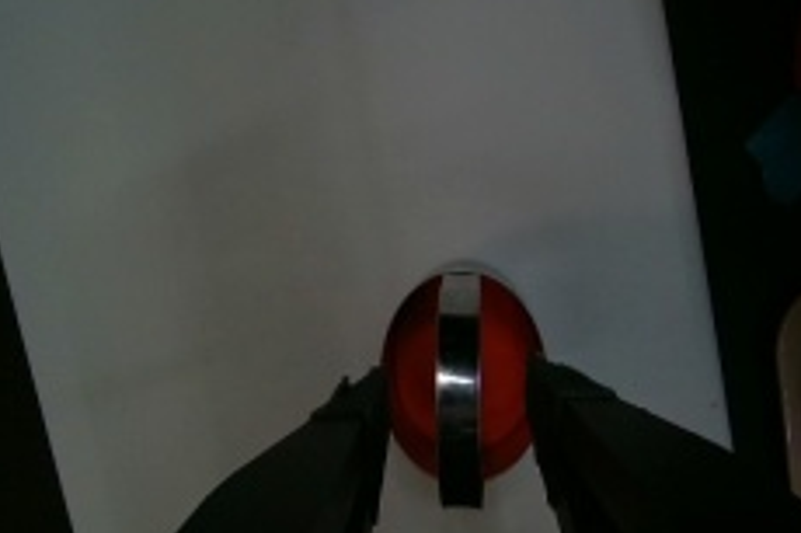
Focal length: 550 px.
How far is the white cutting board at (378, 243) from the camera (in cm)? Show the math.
Physical span: about 24.4 cm
Opposite edges: (19, 302), (689, 192)
Apparent span = sqrt((689 - 19)^2 + (302 - 192)^2) = 679 px
Distance from the camera = focal length * physical span / apparent span = 550 * 24.4 / 679 = 19.8 cm
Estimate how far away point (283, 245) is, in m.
0.19
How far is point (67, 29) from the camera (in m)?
0.19
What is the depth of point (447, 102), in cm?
18.1
